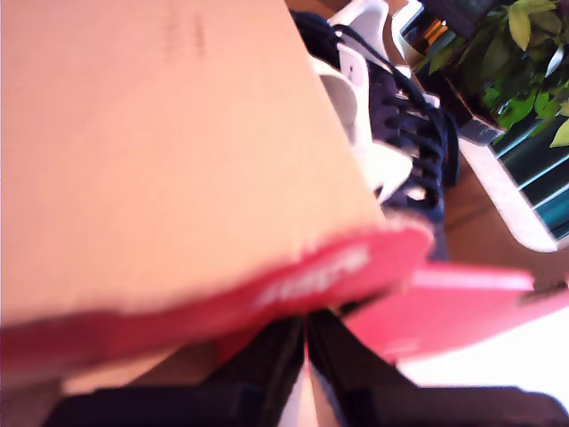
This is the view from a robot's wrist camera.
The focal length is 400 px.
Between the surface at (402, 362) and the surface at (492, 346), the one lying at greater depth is the surface at (492, 346).
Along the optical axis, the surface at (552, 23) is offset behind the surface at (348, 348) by 47.2 cm.
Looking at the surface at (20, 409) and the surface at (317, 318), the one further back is the surface at (20, 409).
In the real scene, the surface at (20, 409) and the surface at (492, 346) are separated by 35.5 cm, point to point.
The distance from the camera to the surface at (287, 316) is 11.2 cm.
